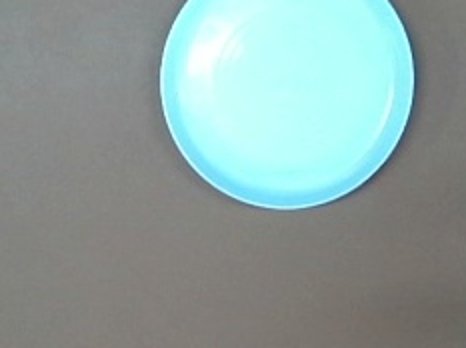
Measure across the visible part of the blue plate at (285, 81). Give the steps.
Physical size ≈ 18.5 cm
Edge pixels: (161, 81), (413, 81)
Size in pixels = 413 - 161 = 252 px
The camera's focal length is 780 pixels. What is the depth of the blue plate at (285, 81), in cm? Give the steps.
Depth = focal length · physical size / size in pixels = 780 · 18.5 / 252 = 57.3 cm
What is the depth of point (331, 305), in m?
0.61
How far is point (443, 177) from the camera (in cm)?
59.0
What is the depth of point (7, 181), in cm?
61.7
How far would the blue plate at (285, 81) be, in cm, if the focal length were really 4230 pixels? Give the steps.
Depth = focal length · physical size / size in pixels = 4230 · 18.5 / 252 = 310.5 cm
